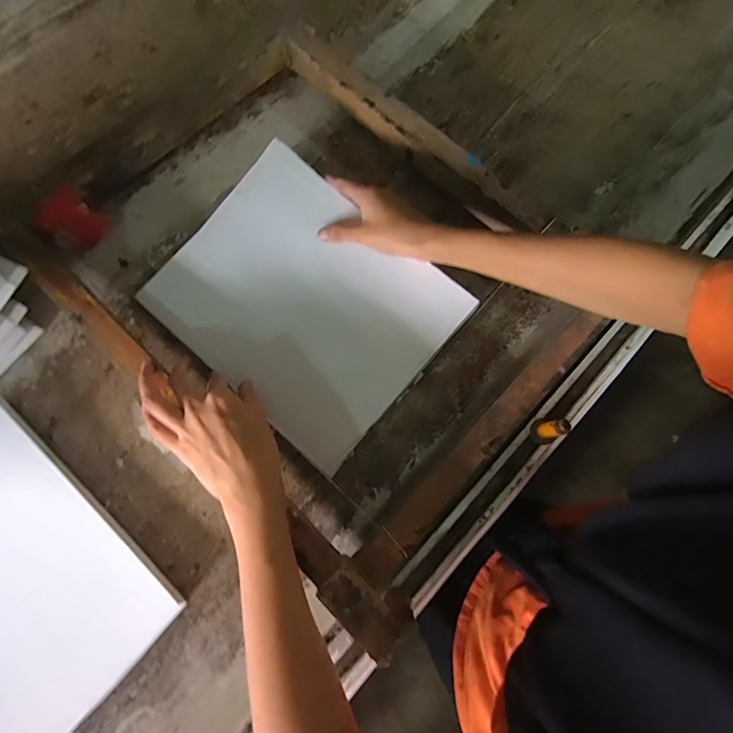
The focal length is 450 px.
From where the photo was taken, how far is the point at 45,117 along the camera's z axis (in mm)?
534

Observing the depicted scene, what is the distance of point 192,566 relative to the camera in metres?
0.397

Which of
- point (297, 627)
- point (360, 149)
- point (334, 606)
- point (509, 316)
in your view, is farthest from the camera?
point (360, 149)

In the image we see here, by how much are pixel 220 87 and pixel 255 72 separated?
4.4 cm

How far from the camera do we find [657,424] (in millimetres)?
1380

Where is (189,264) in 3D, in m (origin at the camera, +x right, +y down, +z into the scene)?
(-0.183, -0.106, 0.461)

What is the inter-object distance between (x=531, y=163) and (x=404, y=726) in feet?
4.009

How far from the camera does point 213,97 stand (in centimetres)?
50.6

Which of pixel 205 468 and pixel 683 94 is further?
pixel 683 94

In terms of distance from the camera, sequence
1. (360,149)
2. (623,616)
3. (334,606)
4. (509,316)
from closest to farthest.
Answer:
(623,616), (334,606), (509,316), (360,149)

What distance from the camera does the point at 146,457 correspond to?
422mm

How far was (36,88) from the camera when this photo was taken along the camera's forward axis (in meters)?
0.546

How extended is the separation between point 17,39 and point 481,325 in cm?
68.5

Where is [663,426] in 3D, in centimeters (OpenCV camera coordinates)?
(91.3, 18.4, 137.5)

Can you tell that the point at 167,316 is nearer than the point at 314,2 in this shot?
Yes

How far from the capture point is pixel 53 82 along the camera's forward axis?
1.798 feet

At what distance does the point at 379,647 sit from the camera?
1.073 ft

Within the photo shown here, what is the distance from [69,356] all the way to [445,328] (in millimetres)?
376

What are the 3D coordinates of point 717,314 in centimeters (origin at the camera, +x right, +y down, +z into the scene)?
(22.7, -3.3, 28.8)

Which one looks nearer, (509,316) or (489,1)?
(509,316)

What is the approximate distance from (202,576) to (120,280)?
309 millimetres

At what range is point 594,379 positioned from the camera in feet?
1.394

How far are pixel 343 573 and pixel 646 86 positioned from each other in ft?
2.162
